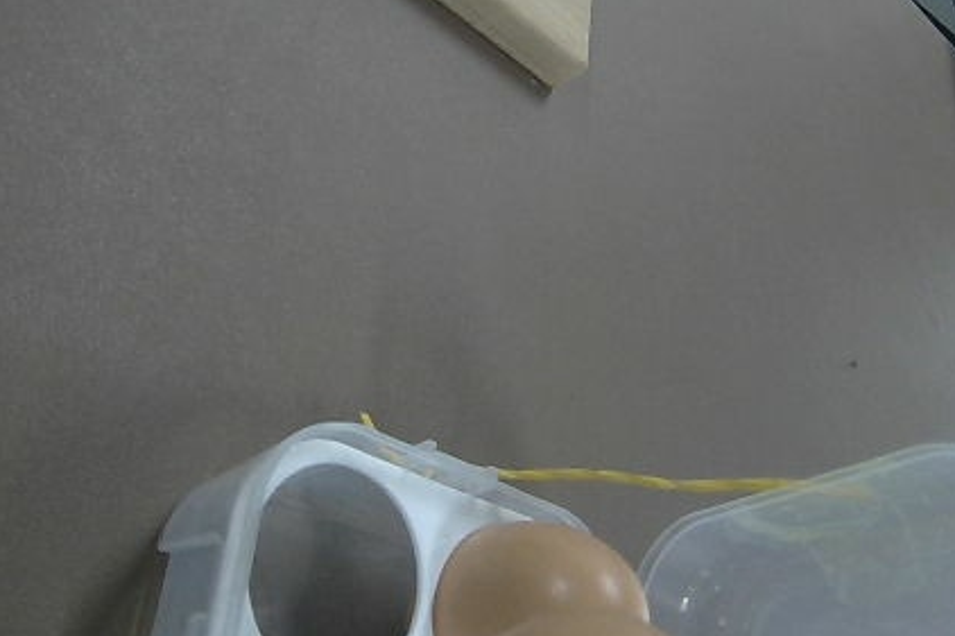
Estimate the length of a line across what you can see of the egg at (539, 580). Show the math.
Actual size: about 4.0 cm
Edges: (433, 613), (620, 556)
Size in pixels = sqrt((620 - 433)^2 + (613 - 556)^2) = 195 px
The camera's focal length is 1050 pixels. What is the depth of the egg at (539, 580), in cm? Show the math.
Depth = focal length * actual size / size in pixels = 1050 * 4.0 / 195 = 21.5 cm
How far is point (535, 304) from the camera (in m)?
0.327
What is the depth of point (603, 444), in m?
0.327
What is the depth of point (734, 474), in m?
0.372
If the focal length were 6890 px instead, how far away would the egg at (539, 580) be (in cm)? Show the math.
Depth = focal length * actual size / size in pixels = 6890 * 4.0 / 195 = 141.3 cm
